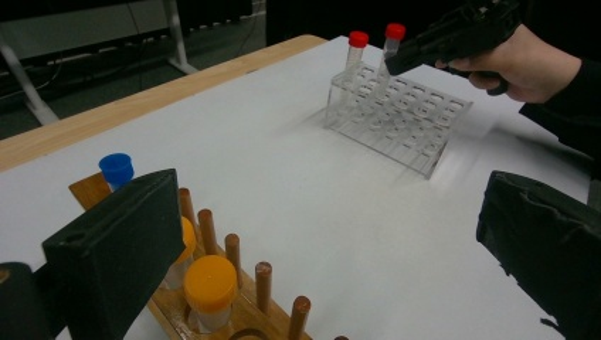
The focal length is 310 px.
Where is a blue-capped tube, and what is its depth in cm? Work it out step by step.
Position in the image: (118, 169)
Opposite edges: (104, 176), (130, 163)
Apparent size = sqrt((130 - 104)^2 + (176 - 163)^2) = 29 px
True size ≈ 1.5 cm
Distance from the camera = focal length * true size / apparent size = 310 * 1.5 / 29 = 16.0 cm
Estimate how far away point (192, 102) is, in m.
0.454
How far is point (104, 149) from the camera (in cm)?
36.4
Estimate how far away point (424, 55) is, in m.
0.354
